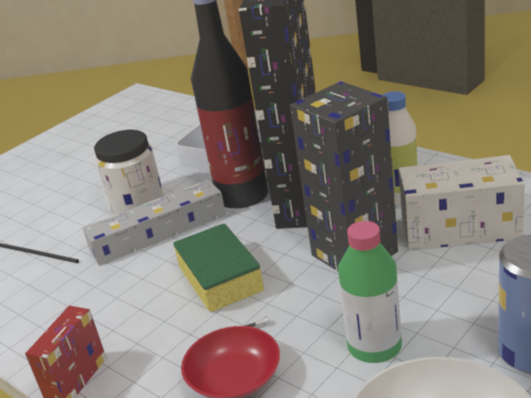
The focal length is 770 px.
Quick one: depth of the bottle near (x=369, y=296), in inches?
29 inches

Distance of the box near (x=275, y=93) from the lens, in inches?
36 inches

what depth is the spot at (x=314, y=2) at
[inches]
151 inches

